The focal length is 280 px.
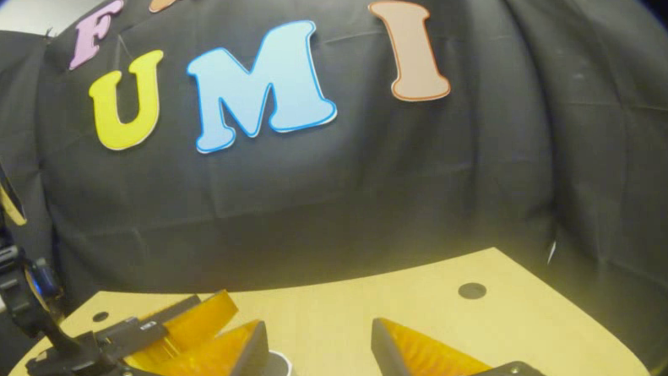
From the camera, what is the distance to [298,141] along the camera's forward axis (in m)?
0.538

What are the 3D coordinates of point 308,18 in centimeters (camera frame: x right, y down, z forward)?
(-5.2, -44.1, 50.2)

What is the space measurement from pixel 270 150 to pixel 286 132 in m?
0.055

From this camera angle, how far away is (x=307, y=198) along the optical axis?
0.553 m

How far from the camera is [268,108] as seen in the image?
0.532 metres

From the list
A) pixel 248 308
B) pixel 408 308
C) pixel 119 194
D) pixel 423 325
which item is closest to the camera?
pixel 423 325

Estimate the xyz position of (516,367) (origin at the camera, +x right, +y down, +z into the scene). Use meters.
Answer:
(0.067, 0.071, 0.059)

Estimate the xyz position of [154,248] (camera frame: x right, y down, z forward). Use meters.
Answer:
(-0.483, 0.178, 0.595)

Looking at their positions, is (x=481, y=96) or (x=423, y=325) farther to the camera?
(x=481, y=96)

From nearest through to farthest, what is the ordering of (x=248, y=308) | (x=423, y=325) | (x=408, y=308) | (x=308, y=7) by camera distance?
(x=423, y=325) < (x=408, y=308) < (x=248, y=308) < (x=308, y=7)

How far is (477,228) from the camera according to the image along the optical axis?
21.80 inches

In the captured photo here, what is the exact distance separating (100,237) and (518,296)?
106.9cm

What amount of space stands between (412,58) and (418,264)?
506 millimetres

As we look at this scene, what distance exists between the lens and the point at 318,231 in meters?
0.562

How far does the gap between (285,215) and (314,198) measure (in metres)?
0.077

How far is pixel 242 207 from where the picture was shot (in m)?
0.566

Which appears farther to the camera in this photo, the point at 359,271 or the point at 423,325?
the point at 359,271

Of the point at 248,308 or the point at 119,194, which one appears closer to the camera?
the point at 248,308

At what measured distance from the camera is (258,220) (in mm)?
567

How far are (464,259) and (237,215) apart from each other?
503 mm

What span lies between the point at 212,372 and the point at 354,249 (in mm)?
504

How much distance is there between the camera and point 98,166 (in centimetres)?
57.2

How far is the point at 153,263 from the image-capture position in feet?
1.969
